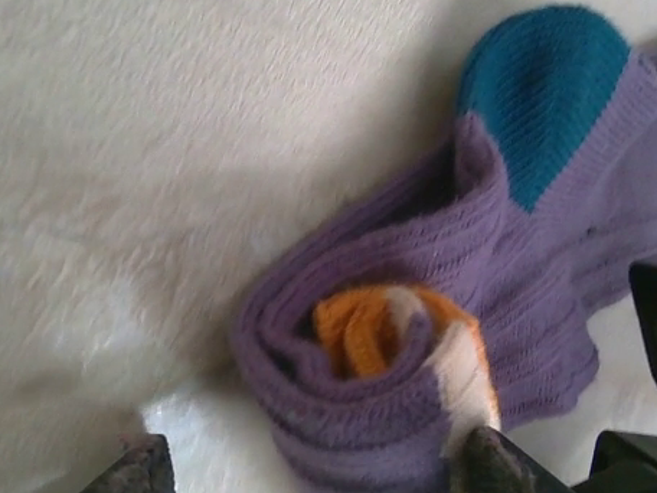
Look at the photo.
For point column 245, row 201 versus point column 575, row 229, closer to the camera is point column 245, row 201.
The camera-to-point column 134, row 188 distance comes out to eighty-seven millimetres.
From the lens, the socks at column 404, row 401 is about eighty-three millimetres away.
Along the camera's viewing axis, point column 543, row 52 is one hundred twenty-two millimetres out.
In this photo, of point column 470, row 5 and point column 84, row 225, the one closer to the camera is point column 84, row 225.
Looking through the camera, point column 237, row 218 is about one hundred millimetres away.
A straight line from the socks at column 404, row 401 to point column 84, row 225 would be fifty-four millimetres long.
